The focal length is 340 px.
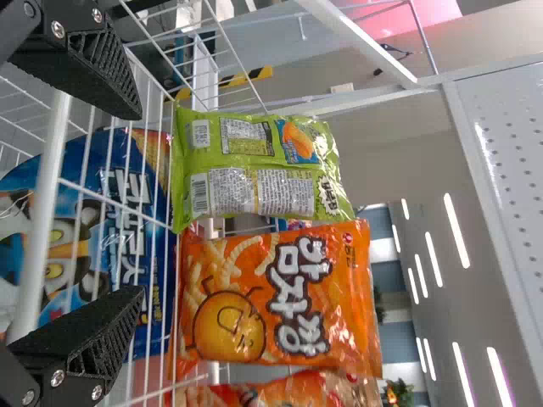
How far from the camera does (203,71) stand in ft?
5.746

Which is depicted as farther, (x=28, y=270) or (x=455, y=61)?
(x=455, y=61)

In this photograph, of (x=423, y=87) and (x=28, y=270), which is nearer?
(x=28, y=270)

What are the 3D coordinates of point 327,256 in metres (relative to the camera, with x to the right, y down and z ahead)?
(0.056, 0.060, 0.364)

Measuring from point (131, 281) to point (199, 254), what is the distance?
8.4 cm

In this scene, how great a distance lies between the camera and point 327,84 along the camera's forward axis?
1.823 metres

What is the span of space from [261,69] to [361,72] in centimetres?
58.9

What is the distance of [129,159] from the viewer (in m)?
0.389

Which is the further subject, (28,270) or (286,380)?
(286,380)

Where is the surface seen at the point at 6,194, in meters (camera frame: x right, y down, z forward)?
(-0.301, -0.008, 0.370)

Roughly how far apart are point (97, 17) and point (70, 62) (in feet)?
0.076

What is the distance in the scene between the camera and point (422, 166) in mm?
1776

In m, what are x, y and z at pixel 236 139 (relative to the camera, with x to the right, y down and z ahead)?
(-0.046, -0.074, 0.398)

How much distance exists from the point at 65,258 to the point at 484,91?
534mm

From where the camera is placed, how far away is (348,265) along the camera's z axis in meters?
0.363

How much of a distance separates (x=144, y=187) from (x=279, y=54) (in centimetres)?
181.2

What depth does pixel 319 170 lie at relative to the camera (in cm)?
42.5

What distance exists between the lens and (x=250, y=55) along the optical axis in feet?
6.646

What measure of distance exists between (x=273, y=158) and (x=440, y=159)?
1580 millimetres

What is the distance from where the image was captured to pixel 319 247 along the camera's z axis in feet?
1.208

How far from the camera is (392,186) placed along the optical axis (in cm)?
196.8

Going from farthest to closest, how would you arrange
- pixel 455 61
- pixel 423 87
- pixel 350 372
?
pixel 455 61 → pixel 423 87 → pixel 350 372

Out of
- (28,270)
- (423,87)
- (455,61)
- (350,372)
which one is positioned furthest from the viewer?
(455,61)
